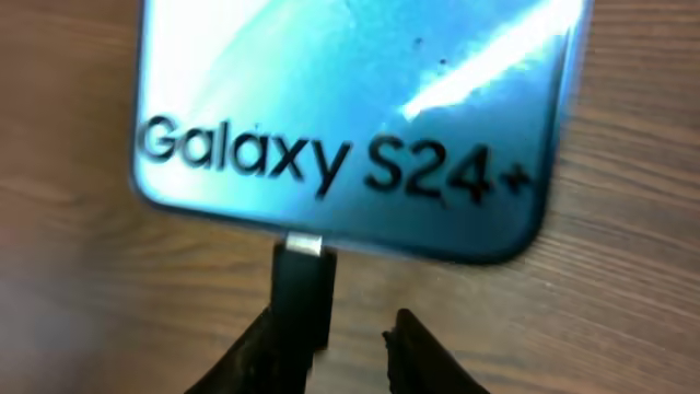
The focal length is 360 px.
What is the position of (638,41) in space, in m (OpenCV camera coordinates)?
(0.189, -0.100, 0.228)

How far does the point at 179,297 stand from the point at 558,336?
256mm

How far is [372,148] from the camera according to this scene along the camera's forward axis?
54mm

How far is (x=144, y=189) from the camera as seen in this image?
64 mm

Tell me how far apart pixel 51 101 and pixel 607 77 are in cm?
46.3

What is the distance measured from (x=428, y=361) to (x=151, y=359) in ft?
0.88

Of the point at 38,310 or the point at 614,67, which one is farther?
the point at 38,310

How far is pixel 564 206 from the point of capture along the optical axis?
218 mm

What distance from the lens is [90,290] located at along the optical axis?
28.4cm

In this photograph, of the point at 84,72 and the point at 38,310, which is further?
the point at 84,72

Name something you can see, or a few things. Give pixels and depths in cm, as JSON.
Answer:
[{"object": "phone", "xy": [350, 100], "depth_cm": 5.4}]

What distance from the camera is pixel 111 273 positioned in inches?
11.11

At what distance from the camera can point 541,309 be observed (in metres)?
0.21

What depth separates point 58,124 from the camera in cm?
32.7

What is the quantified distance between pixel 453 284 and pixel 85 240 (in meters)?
0.29

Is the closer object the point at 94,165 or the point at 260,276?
the point at 260,276

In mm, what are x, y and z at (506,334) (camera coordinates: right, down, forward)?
(96, 83, 212)

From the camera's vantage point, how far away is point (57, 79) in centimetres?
33.9
